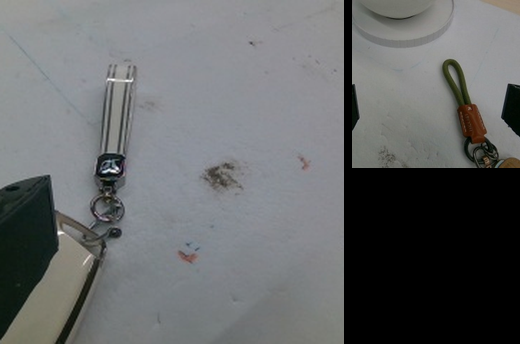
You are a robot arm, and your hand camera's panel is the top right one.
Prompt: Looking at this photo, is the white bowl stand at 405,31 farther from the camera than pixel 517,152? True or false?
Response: True

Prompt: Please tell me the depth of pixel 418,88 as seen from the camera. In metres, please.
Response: 0.188 meters

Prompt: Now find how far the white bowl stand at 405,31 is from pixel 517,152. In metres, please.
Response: 0.196 meters

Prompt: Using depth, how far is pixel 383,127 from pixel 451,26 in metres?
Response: 0.180 meters

